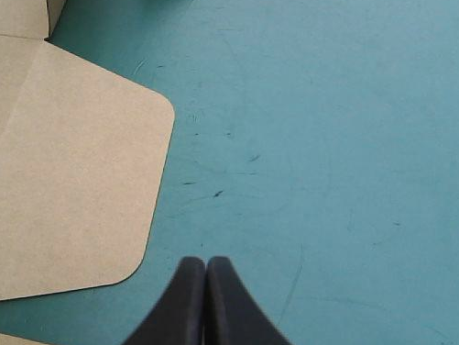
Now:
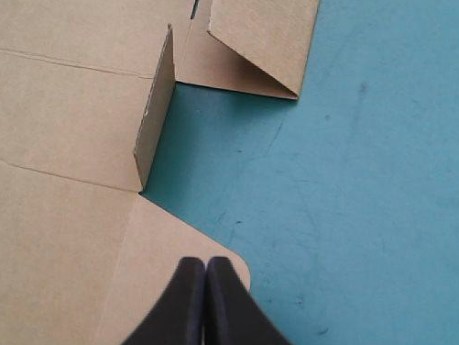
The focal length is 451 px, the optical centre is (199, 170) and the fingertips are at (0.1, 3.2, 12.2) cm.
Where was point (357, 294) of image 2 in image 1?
[288, 122]
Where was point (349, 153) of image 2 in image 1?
[272, 6]
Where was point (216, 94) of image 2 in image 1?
out of view
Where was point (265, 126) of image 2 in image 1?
out of view
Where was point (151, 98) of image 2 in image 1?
out of view
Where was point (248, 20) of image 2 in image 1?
out of view
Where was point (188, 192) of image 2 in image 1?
[103, 40]
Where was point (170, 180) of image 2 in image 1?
[83, 29]
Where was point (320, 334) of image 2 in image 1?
[251, 160]
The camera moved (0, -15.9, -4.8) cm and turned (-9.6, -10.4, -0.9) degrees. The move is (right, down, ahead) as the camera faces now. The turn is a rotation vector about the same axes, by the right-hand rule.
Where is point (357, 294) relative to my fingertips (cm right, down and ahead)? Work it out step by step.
Match in image 1: (288, 122)
Lens distortion: small
Corrected for the turn = (288, 122) rotated by (9.6, 10.4, 0.9) degrees = (384, 40)
Disparity in y = 40 - 294 = -254 px
Pixels from centre = 40 - 170 = -130 px
Depth = (focal length × move down - pixels from centre × move ahead) / disparity = (451 × (-15.9) - (-130) × (-4.8)) / (-254) = (-7170.9 - 624) / (-254) = -7794.9 / (-254) = 30.7 cm
Right of the camera ≈ 10.7 cm
Down from the camera ≈ 8.3 cm
Offset = (right, down, depth) - fingertips = (10.7, 8.3, 30.7) - (0.1, 3.2, 12.2) = (10.6, 5.1, 18.5) cm
Between the fingers? no
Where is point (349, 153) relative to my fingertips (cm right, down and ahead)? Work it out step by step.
Match in image 1: (272, 6)
Lens distortion: small
Corrected for the turn = (272, 6) rotated by (9.6, 10.4, 0.9) degrees = (373, -95)
Disparity in y = -95 - 153 = -248 px
Pixels from centre = -95 - 170 = -265 px
Depth = (focal length × move down - pixels from centre × move ahead) / disparity = (451 × (-15.9) - (-265) × (-4.8)) / (-248) = (-7170.9 - 1272) / (-248) = -8442.9 / (-248) = 34.0 cm
Right of the camera = (x - centre x) × depth / focal length = (349 - 199) × 34.0 / 451 = 11.3 cm
Down from the camera = (y - centre y) × depth / focal length = (153 - 170) × 34.0 / 451 = -1.3 cm
Offset = (right, down, depth) - fingertips = (11.3, -1.3, 34.0) - (0.1, 3.2, 12.2) = (11.2, -4.5, 21.8) cm
Between the fingers? no
